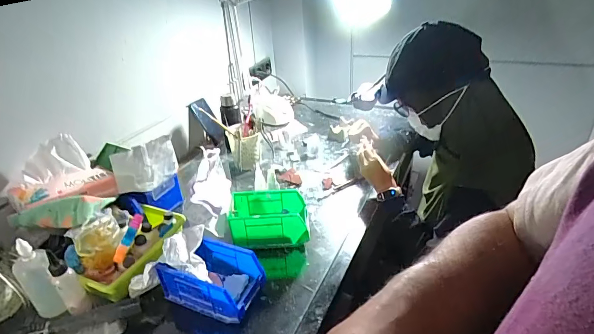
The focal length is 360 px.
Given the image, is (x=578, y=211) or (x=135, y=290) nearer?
(x=578, y=211)

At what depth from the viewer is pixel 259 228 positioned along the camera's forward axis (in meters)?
0.751

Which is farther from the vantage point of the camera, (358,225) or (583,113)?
(583,113)

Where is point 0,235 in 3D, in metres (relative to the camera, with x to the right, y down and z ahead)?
(-0.584, 0.134, 0.690)

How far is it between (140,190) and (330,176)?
1.589ft

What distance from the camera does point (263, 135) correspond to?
1042 mm

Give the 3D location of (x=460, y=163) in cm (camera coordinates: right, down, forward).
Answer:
(33.2, -0.7, 75.2)

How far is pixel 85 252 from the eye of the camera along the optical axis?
25.92 inches

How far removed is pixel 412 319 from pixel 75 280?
616mm

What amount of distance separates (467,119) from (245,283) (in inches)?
21.24

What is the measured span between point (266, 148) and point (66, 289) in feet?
2.233

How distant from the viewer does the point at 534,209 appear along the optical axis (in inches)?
12.25

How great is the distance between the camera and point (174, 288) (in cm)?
64.2

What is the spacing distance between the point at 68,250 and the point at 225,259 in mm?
293

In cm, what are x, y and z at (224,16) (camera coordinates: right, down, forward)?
(-29.5, -61.1, 146.6)

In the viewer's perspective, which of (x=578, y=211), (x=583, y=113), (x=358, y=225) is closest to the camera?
(x=578, y=211)

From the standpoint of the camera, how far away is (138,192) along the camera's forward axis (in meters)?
0.817

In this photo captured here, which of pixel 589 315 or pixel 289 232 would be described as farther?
pixel 289 232

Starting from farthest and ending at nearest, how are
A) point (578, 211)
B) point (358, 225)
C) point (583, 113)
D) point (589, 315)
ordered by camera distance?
point (583, 113)
point (358, 225)
point (578, 211)
point (589, 315)

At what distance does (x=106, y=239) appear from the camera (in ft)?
2.272

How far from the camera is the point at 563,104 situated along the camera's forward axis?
120.3cm

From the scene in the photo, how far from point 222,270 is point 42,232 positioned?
378mm

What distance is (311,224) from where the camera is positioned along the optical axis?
2.770 feet
